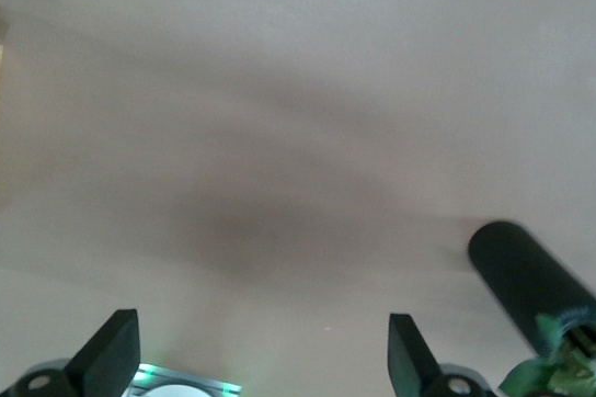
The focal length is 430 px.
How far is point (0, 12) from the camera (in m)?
0.497
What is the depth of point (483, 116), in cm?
56.1
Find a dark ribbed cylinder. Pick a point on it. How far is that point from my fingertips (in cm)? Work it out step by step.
Where the fingertips would meet: at (267, 320), depth ≈ 16.4 cm
Dark ribbed cylinder: at (523, 274), depth ≈ 50.4 cm
Forward = object depth - fingertip depth = 50.4 - 16.4 = 34.0 cm
Right of the fingertips ≈ 28.4 cm
Down from the fingertips ≈ 7.0 cm
Straight-line distance = √(forward² + right² + down²) = √(34.0² + 28.4² + 7.0²) = 44.9 cm
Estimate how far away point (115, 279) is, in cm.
63.1
